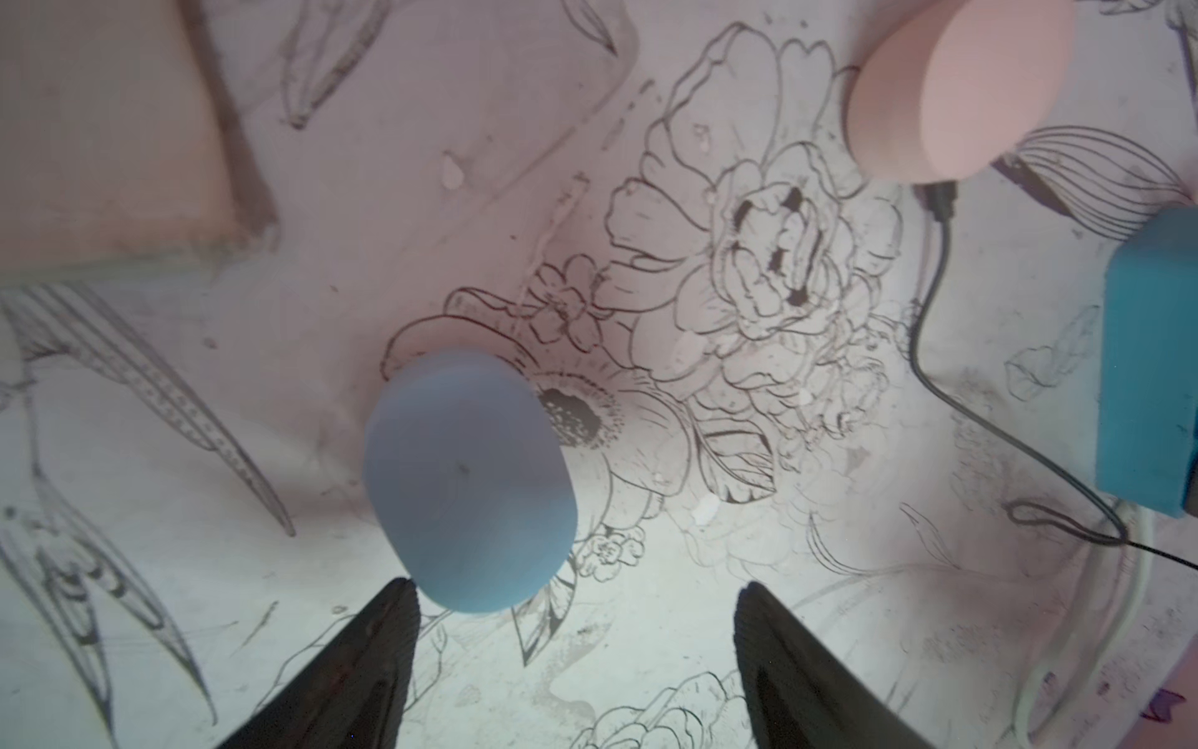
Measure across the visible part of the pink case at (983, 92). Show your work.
Physical size ≈ 5.8 cm
Edge pixels: (849, 92), (1058, 92)
Size in the image = 1058 − 849 = 209 px
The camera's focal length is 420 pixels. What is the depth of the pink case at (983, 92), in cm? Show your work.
Depth = focal length × physical size / size in the image = 420 × 5.8 / 209 = 11.7 cm
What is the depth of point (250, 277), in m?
0.09
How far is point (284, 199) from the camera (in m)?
0.09
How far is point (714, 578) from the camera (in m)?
0.16
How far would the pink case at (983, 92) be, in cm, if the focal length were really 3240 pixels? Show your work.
Depth = focal length × physical size / size in the image = 3240 × 5.8 / 209 = 89.9 cm
